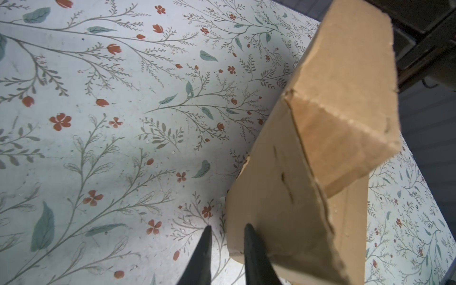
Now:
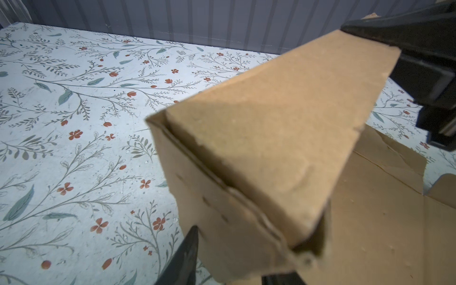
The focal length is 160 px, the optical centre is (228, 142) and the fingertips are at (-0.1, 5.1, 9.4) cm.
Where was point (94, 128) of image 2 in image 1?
[85, 109]
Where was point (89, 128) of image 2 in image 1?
[77, 109]
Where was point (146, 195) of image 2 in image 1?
[187, 188]
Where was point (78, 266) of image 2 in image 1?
[151, 265]
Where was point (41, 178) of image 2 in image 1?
[49, 191]
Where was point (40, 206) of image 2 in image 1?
[74, 224]
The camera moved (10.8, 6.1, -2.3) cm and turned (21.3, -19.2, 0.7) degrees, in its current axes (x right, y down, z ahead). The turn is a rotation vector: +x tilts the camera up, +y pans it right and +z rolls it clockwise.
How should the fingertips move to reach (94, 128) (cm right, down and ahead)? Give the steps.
In image 1: (85, 109)
Lens distortion: small
Corrected for the turn = (85, 109) rotated by (-21.3, 19.2, -0.7) degrees = (162, 171)
Shift in x = 162 − 94 = 68 px
Pixels from centre = 162 − 228 = -66 px
Depth = (focal length × move right − pixels from centre × move ahead) ÷ shift = (160 × 10.8 − (-66) × (-2.3)) ÷ 68 = (1728 − 151.8) ÷ 68 = 1576.2 ÷ 68 = 23.2 cm
Right of the camera = (x − centre x) × depth ÷ focal length = (94 − 228) × 23.2 ÷ 160 = -19.4 cm
Down from the camera = (y − centre y) × depth ÷ focal length = (128 − 142) × 23.2 ÷ 160 = -2.0 cm
Offset = (right, down, depth) − fingertips = (-19.4, -2.0, 23.2) − (-0.1, 5.1, 9.4) = (-19.3, -7.1, 13.8) cm
Between the fingers? no
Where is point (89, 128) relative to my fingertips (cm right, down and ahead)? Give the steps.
In image 1: (77, 109)
Lens distortion: small
Corrected for the turn = (77, 109) rotated by (-21.3, 19.2, -0.7) degrees = (157, 171)
Shift in x = 157 − 89 = 68 px
Pixels from centre = 157 − 228 = -71 px
Depth = (focal length × move right − pixels from centre × move ahead) ÷ shift = (160 × 10.8 − (-71) × (-2.3)) ÷ 68 = (1728 − 163.3) ÷ 68 = 1564.7 ÷ 68 = 23.0 cm
Right of the camera = (x − centre x) × depth ÷ focal length = (89 − 228) × 23.0 ÷ 160 = -20.0 cm
Down from the camera = (y − centre y) × depth ÷ focal length = (128 − 142) × 23.0 ÷ 160 = -2.0 cm
Offset = (right, down, depth) − fingertips = (-20.0, -2.0, 23.0) − (-0.1, 5.1, 9.4) = (-19.9, -7.1, 13.6) cm
Between the fingers? no
